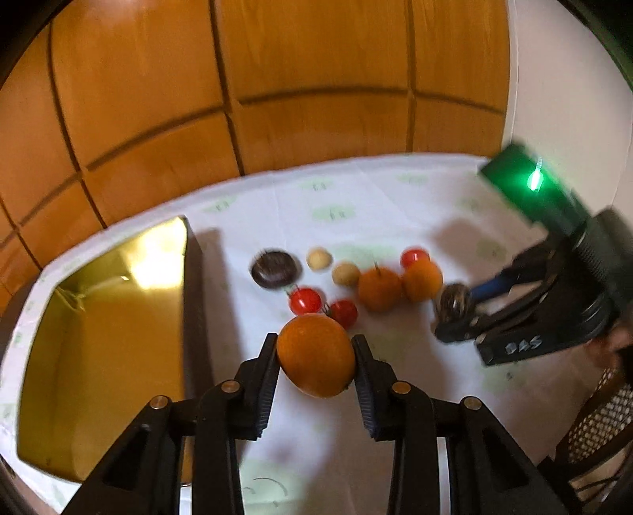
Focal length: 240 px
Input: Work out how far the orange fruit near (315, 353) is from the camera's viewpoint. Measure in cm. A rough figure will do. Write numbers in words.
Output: Nine centimetres
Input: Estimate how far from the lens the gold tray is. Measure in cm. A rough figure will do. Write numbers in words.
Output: Twenty-one centimetres
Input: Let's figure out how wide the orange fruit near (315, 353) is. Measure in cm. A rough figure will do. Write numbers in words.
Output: Three centimetres
